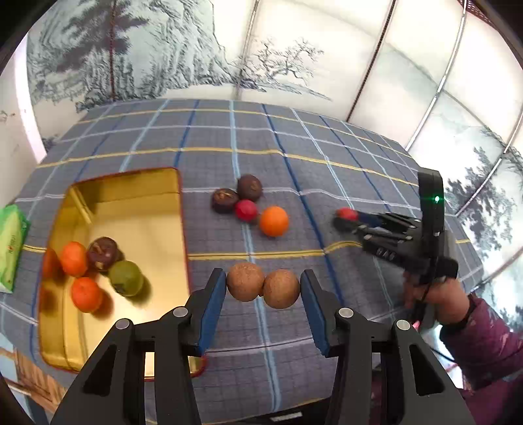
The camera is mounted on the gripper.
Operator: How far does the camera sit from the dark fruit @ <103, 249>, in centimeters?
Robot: 17 centimeters or so.
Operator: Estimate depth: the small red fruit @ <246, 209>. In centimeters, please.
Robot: Estimated at 25 centimeters.
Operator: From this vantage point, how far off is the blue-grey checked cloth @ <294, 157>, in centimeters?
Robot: 40 centimeters, roughly.
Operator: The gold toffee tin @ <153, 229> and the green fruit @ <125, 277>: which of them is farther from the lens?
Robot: The gold toffee tin is further.
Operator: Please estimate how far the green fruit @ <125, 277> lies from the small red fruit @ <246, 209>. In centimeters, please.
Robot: Just about 16 centimeters.
